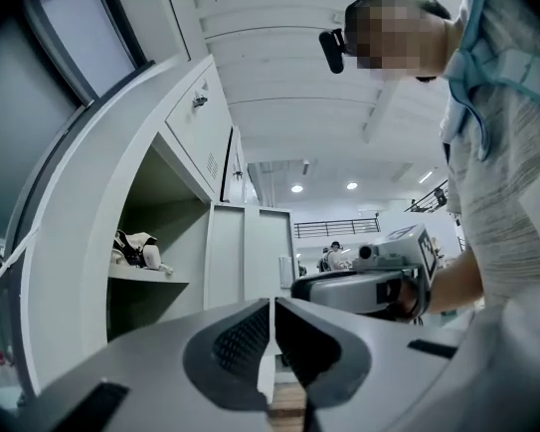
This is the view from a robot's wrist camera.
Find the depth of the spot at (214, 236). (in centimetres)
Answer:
Approximately 39.9cm.
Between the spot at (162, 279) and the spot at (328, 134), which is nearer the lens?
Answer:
The spot at (162, 279).
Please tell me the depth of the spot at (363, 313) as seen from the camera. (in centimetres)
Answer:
Approximately 9.7cm.
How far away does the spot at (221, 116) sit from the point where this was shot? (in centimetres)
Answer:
Approximately 52.6cm.
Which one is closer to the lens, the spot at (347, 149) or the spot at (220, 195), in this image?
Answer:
The spot at (220, 195).
